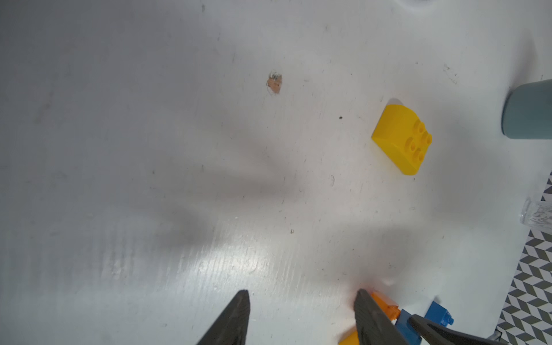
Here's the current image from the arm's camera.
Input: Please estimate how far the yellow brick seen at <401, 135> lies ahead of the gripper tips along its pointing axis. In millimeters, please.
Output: Approx. 98 mm
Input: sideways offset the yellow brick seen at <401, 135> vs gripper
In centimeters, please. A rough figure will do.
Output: 9 cm right
